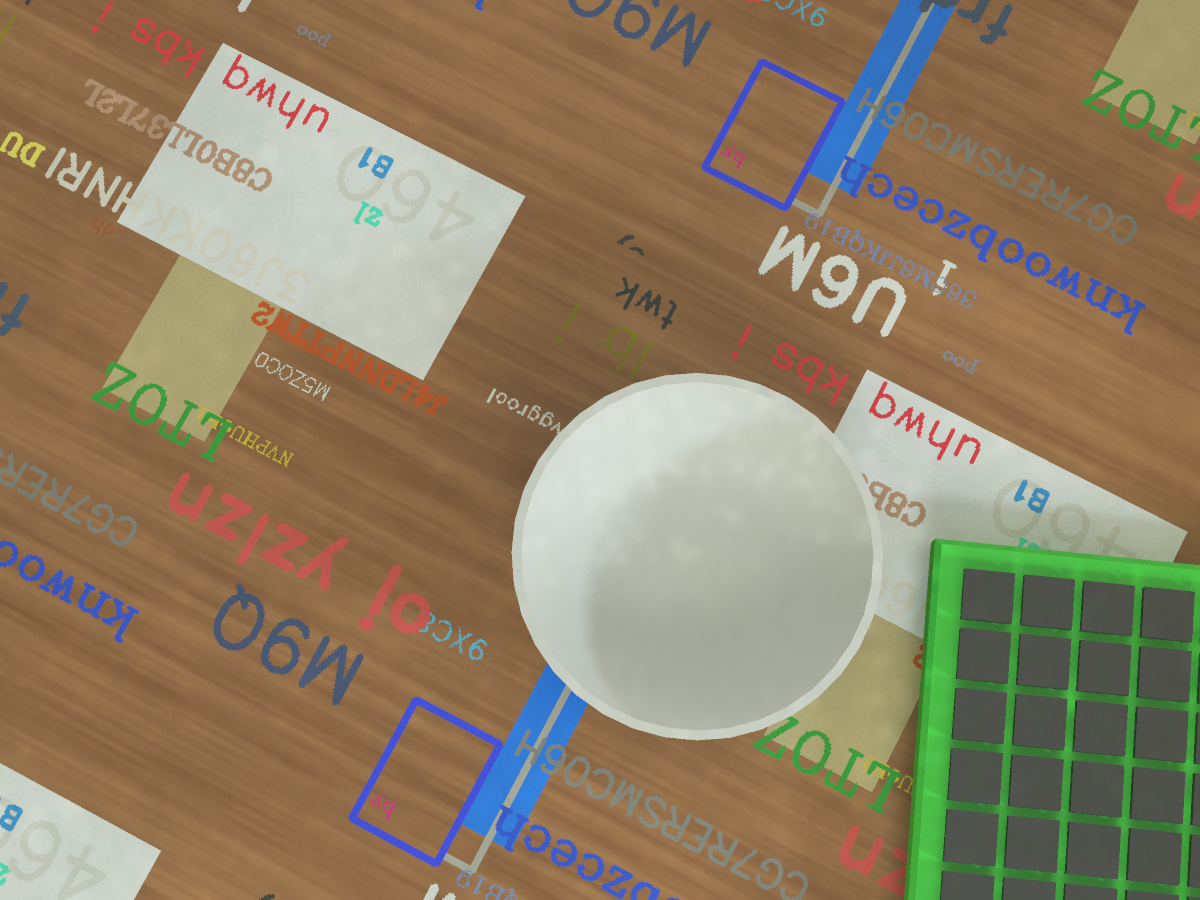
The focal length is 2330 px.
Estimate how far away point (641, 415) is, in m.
0.746
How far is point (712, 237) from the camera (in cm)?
78.0
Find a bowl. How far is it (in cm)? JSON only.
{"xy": [697, 556], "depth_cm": 75.4}
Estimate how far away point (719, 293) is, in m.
0.776
